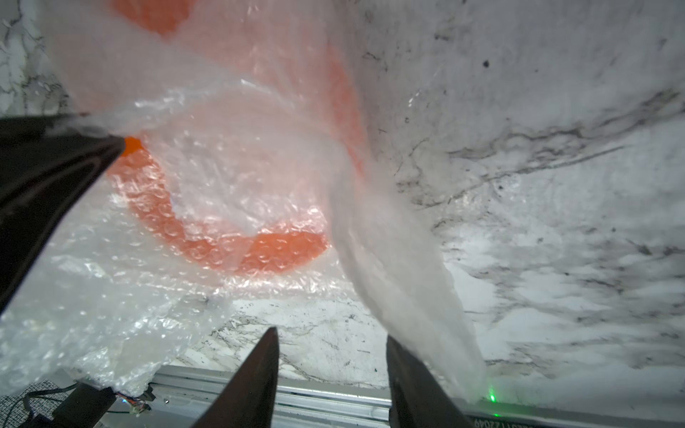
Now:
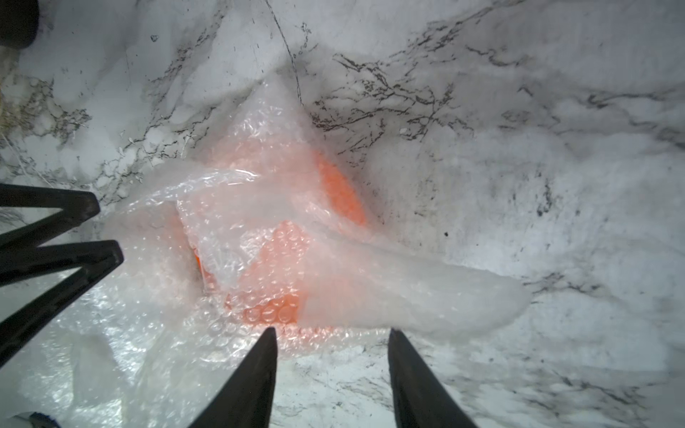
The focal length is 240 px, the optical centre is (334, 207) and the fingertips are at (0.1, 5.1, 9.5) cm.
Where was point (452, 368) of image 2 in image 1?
[486, 259]
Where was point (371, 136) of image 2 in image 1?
out of view
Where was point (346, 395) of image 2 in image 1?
[358, 306]
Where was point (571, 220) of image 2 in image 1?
out of view
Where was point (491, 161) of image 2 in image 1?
out of view
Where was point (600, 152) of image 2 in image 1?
out of view
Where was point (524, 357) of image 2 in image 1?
[588, 229]
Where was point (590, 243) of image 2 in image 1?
out of view
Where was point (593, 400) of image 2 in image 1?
[677, 267]
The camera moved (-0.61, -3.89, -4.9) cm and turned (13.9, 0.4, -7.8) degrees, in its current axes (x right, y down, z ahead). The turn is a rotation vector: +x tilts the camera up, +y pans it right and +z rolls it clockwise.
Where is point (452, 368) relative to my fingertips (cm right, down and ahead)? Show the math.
In image 1: (486, 259)
Lens distortion: small
Corrected for the turn = (486, 259) rotated by (-13.9, -0.4, 7.8) degrees = (485, 347)
Disparity in x = 485 - 452 = 33 px
Pixels from centre = 485 - 334 = 151 px
Depth = (focal length * move right - pixels from centre * move ahead) / disparity = (240 * (-0.61) - 151 * (-4.9)) / 33 = (-146.4 - (-739.9)) / 33 = 593.5 / 33 = 18.0 cm
Right of the camera ≈ 8.9 cm
Down from the camera ≈ 11.3 cm
Offset = (right, down, depth) - fingertips = (8.9, 11.3, 18.0) - (0.1, 5.1, 9.5) = (8.8, 6.2, 8.5) cm
Would the fingertips close on that exact spot? no
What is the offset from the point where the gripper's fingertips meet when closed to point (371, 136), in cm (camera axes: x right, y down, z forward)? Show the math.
In image 1: out of view, so can't triangulate
Estimated depth ≈ 16.7 cm
Right of the camera ≈ 2.6 cm
Down from the camera ≈ -4.6 cm
Offset = (right, down, depth) - fingertips = (2.6, -4.6, 16.7) - (0.1, 5.1, 9.5) = (2.5, -9.7, 7.2) cm
Would the fingertips close on that exact spot? no
